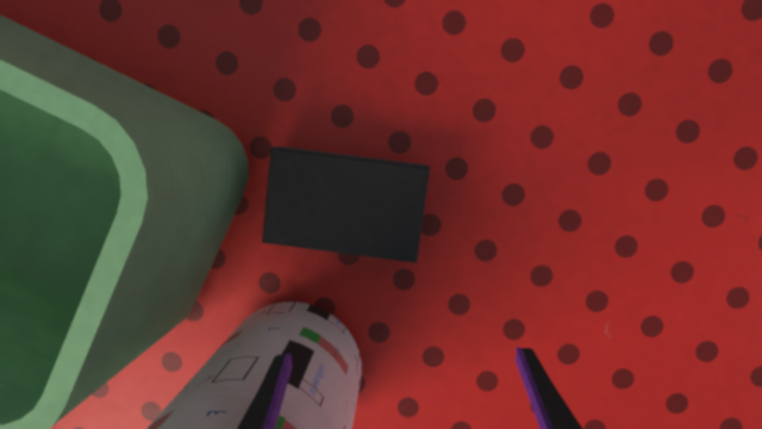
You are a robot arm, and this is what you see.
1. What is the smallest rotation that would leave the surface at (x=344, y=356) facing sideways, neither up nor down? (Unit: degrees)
0 deg
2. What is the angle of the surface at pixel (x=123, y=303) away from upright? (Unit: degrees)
0 deg
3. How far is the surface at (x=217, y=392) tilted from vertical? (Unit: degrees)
0 deg
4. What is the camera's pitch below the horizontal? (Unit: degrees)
82 deg
